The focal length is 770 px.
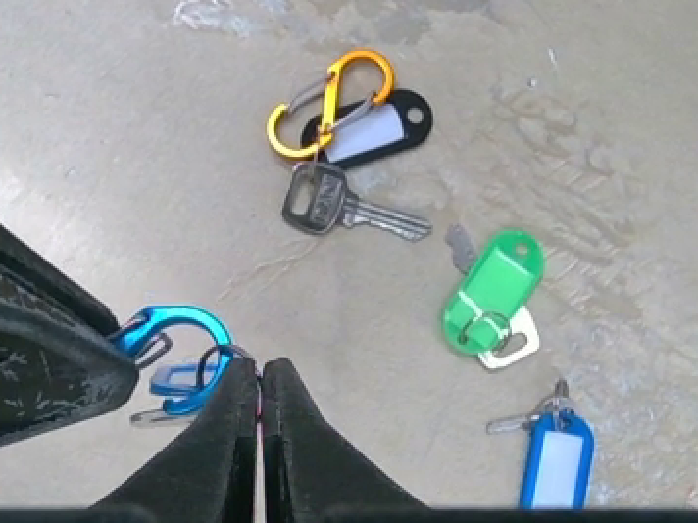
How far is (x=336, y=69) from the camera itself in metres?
0.28

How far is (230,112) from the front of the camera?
0.908 ft

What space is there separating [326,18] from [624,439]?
0.610 ft

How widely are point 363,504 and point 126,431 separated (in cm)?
20.0

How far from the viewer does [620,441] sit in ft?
0.93

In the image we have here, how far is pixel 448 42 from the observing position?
0.29 meters

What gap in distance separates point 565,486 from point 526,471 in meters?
0.01

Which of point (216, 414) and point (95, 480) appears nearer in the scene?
point (216, 414)

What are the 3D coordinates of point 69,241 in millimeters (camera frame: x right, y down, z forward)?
(-99, -7, 264)

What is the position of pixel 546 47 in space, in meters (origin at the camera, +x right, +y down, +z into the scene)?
(0.072, -0.078, 0.295)

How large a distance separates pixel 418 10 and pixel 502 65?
3.7cm

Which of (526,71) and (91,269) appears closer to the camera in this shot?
(91,269)

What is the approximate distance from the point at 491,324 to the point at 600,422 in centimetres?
5.4

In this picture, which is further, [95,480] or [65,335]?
[95,480]

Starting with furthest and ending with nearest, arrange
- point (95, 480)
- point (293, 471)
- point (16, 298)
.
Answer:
1. point (95, 480)
2. point (16, 298)
3. point (293, 471)

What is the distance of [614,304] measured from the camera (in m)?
0.29

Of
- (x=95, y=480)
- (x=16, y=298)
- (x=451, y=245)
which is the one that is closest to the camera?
(x=16, y=298)

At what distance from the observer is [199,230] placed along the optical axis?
27.1 cm

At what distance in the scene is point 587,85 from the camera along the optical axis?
29.6 centimetres

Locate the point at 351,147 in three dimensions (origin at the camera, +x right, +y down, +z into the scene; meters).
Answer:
(0.000, -0.040, 0.279)

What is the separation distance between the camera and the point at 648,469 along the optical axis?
28.3 centimetres

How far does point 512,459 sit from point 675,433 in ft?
0.20

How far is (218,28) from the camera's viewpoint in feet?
0.92
